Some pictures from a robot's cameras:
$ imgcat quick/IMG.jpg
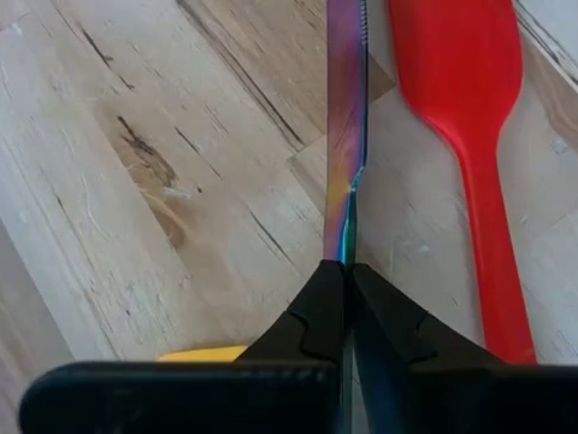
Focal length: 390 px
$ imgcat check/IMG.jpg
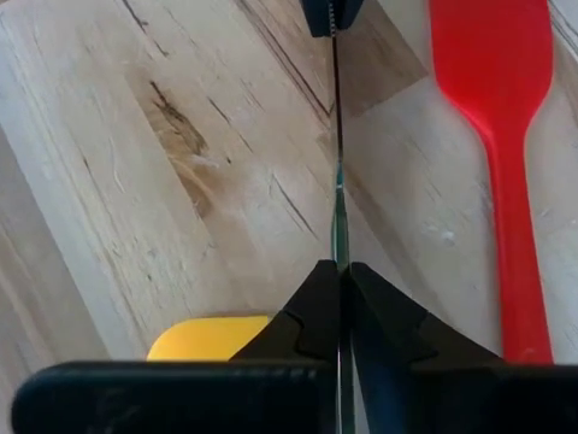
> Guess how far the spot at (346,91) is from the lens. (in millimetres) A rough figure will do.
131mm
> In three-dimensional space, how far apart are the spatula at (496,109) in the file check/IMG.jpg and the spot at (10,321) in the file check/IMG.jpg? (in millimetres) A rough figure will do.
176mm
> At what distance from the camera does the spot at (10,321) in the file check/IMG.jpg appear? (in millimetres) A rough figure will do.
135mm
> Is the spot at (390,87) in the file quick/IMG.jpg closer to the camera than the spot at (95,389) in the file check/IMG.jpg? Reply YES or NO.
NO
